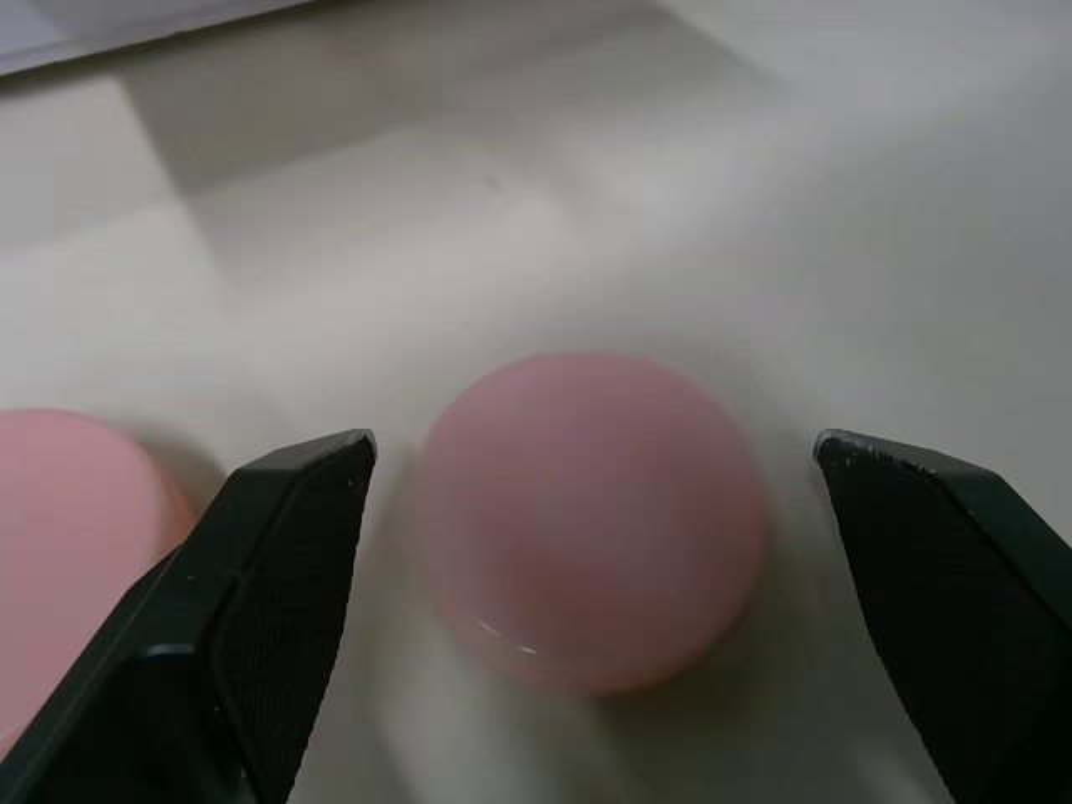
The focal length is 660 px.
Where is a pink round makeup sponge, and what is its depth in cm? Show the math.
Position in the image: (590, 540)
Edges: (417, 524), (766, 524)
Size in pixels = 766 - 417 = 349 px
True size: about 5.0 cm
Depth = focal length * true size / size in pixels = 660 * 5.0 / 349 = 9.5 cm
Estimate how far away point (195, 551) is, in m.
0.06
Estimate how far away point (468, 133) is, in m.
0.18
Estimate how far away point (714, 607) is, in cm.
8.7
